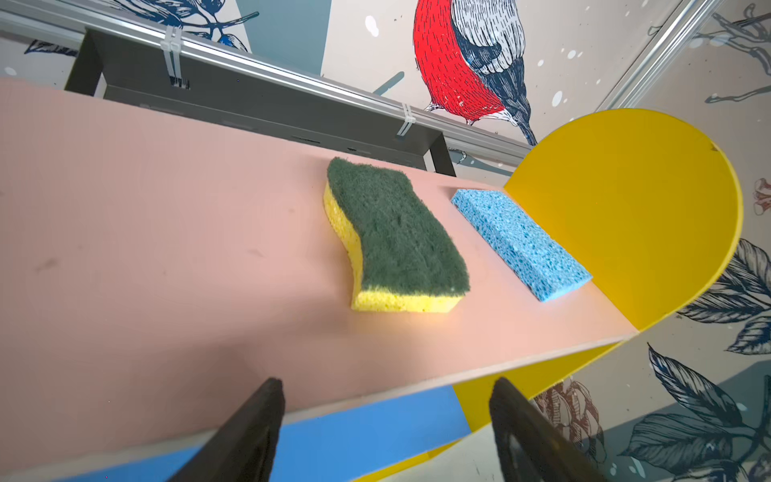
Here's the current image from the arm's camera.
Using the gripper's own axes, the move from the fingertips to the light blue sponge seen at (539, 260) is 13.1 cm right, 3.0 cm down and 12.8 cm forward.
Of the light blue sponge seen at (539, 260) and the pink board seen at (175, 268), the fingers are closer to the pink board.
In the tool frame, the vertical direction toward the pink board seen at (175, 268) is up.
